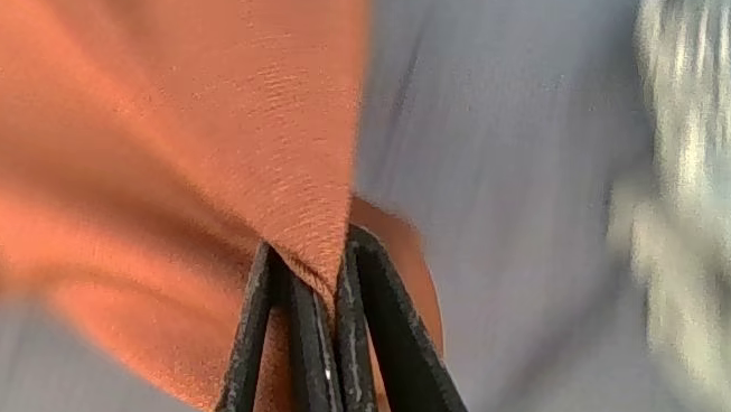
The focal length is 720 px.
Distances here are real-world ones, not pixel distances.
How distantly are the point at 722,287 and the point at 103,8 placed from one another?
267 mm

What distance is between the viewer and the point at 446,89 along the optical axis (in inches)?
13.10

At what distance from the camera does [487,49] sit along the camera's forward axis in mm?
332

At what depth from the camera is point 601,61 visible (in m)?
0.333

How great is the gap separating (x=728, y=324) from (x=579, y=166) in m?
0.088

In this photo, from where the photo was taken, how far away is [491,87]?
0.333 m

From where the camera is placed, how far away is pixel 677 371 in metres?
0.346

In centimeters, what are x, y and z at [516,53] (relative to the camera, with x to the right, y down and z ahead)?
(6.4, -6.6, 33.2)

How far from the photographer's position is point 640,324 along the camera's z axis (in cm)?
34.3

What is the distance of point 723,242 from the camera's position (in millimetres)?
290

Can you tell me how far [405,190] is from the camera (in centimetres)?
33.7

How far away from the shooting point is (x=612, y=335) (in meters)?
0.344

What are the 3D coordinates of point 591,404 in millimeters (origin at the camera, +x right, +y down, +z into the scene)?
(103, 93, 347)

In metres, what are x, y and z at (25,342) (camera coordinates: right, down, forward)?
(-0.172, 0.069, 0.339)
